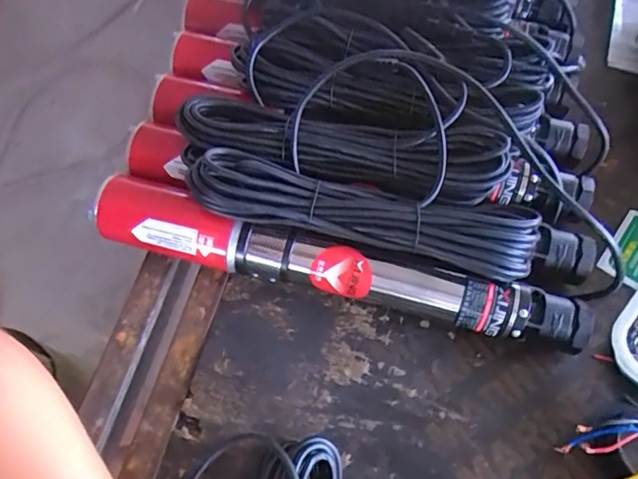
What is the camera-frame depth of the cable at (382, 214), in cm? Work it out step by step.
Opposite edges: (184, 178), (533, 250)
Actual size across the view ≈ 35.7 cm
Size in the image = sqrt((533 - 184)^2 + (250 - 178)^2) = 356 px
Focal length ≈ 500 px
Distance = focal length * actual size / size in the image = 500 * 35.7 / 356 = 50.1 cm
